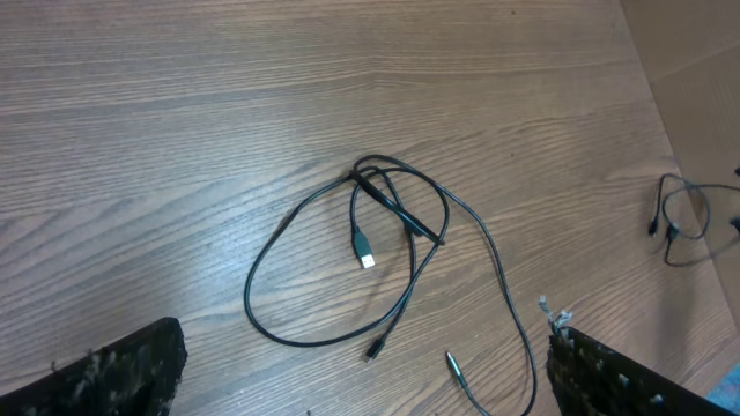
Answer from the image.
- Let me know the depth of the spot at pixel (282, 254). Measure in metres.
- 0.396m
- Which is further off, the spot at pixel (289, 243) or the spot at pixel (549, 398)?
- The spot at pixel (549, 398)
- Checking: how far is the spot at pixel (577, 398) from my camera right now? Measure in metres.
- 0.084m
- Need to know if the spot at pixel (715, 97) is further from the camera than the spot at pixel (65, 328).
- Yep
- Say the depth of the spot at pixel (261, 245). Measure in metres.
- 0.389m
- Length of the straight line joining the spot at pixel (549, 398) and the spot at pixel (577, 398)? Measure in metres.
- 0.523m
